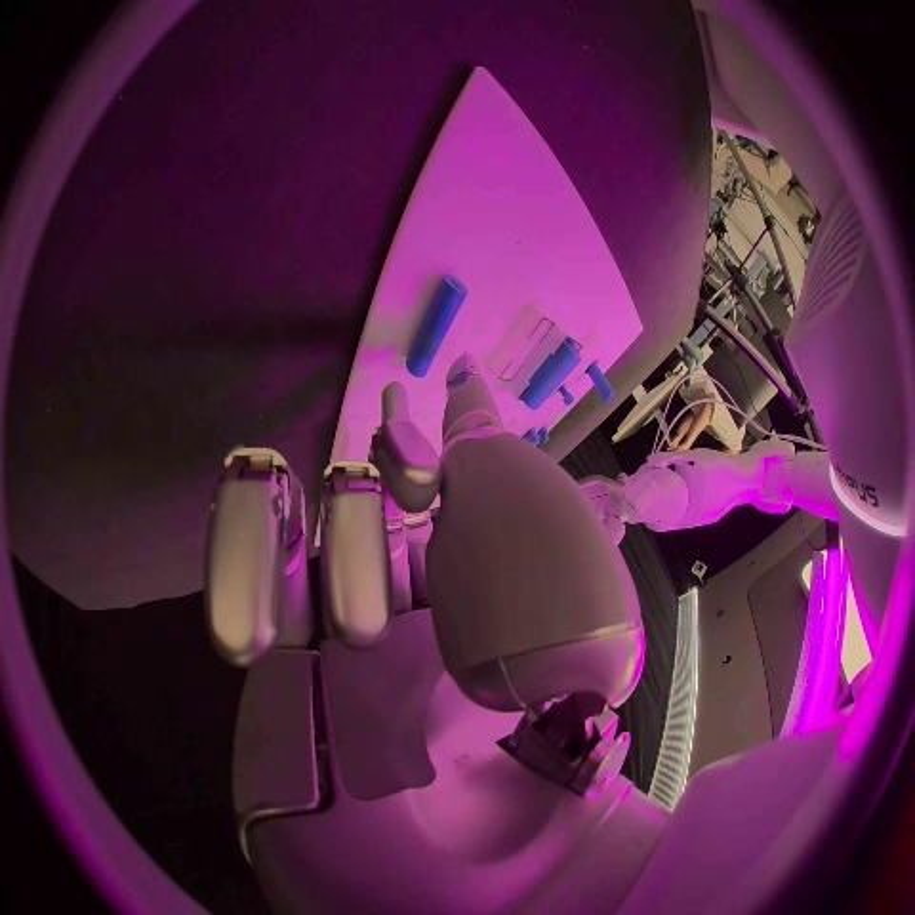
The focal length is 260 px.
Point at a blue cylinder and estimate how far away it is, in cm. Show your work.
Pixel: (448, 296)
Edges: (412, 372), (457, 281)
Span in the image = sqrt((457 - 412)^2 + (372 - 281)^2) = 102 px
True span ≈ 4.7 cm
Distance = focal length * true span / span in the image = 260 * 4.7 / 102 = 12.0 cm
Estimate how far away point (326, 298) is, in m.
0.101
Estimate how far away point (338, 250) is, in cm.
8.8
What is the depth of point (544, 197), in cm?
10.4
